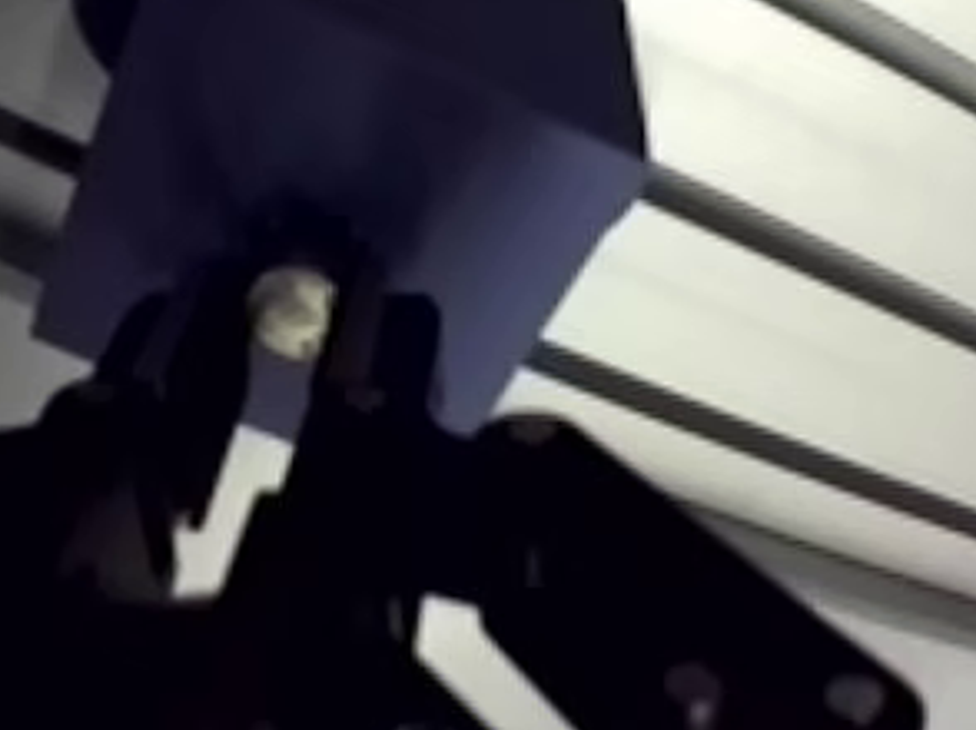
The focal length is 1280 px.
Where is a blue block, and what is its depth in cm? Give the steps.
Location: (376, 74)
Edge pixels: (108, 75), (641, 181)
Size in the image = sqrt((641 - 108)^2 + (181 - 75)^2) = 543 px
True size: about 7.8 cm
Distance from the camera = focal length * true size / size in the image = 1280 * 7.8 / 543 = 18.4 cm
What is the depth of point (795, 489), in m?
0.304
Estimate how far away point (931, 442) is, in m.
0.296
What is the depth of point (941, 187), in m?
0.262
